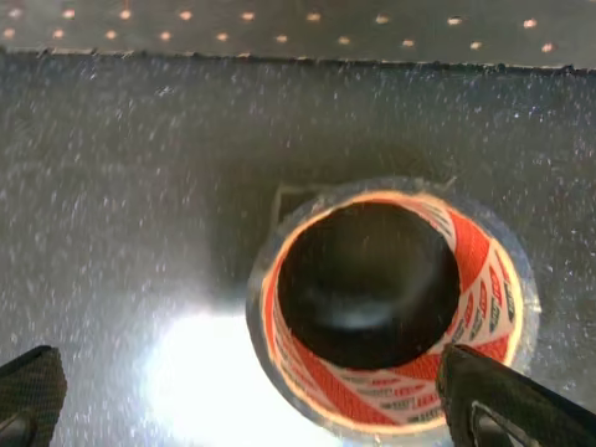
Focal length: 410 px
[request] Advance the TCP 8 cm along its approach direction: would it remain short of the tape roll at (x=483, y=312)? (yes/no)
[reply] No
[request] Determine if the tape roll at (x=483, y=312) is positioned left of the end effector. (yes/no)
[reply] No
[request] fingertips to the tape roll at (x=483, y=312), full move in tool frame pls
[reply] Right 8.3 cm, then down 2.3 cm, then forward 4.3 cm
